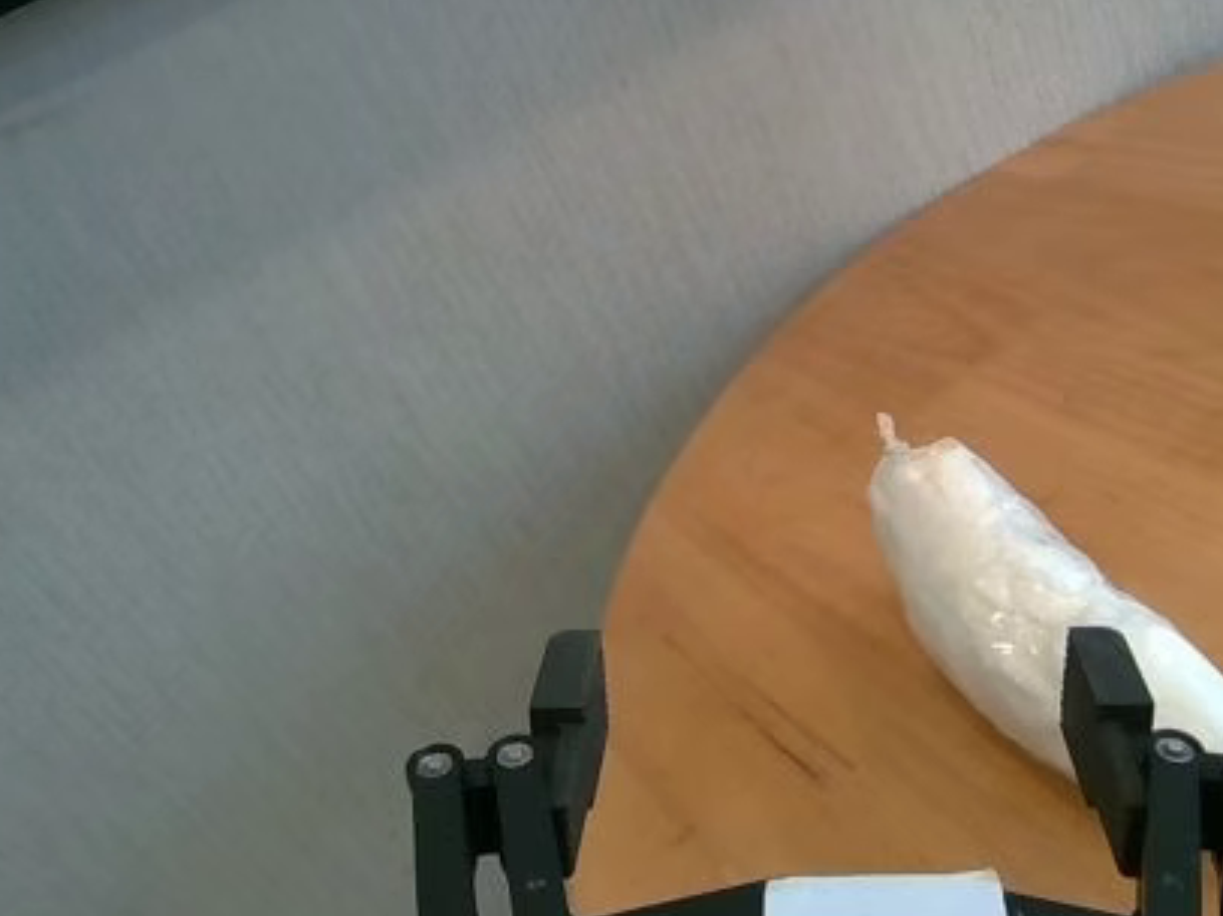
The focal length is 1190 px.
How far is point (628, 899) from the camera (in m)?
0.305
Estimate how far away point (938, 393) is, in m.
0.435
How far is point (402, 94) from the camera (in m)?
0.461
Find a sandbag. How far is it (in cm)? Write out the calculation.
Pixel: (1016, 604)
Edge pixels: (985, 715), (1106, 577)
Size in the image = √((1106 - 985)² + (715 - 577)²) = 184 px
Actual size ≈ 4.4 cm
Distance = focal length · actual size / size in the image = 1190 · 4.4 / 184 = 28.5 cm
